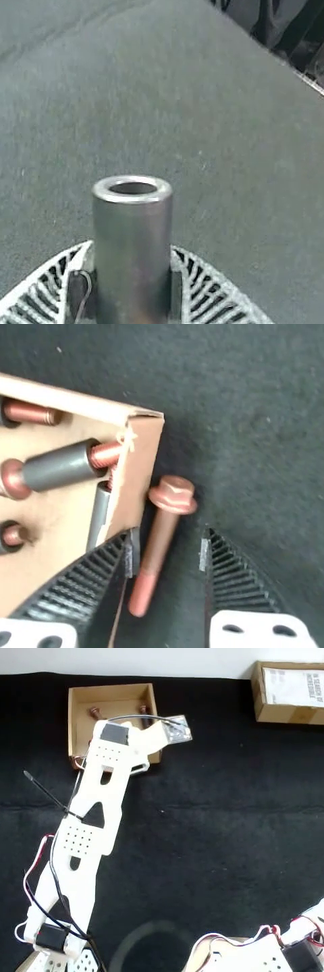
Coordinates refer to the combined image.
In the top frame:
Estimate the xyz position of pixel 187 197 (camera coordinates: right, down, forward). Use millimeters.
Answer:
(16, 23, 304)

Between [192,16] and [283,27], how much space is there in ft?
0.910

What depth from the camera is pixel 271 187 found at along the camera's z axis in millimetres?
339

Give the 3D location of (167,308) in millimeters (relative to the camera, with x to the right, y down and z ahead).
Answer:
(2, 39, 126)

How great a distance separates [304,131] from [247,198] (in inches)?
4.22

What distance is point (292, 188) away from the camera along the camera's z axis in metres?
0.346

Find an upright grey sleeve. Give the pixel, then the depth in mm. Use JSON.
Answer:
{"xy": [131, 216], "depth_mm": 114}

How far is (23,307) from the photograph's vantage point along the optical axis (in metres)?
0.102

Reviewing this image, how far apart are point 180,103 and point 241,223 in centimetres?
11.0

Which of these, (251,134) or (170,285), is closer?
(170,285)

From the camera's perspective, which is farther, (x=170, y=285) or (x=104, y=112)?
(x=104, y=112)

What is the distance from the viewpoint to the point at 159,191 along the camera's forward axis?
0.395ft

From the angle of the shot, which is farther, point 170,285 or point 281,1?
point 281,1

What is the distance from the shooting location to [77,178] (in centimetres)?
28.4

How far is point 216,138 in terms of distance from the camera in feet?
1.159

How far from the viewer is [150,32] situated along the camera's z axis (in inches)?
16.40

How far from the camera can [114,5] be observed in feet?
1.390
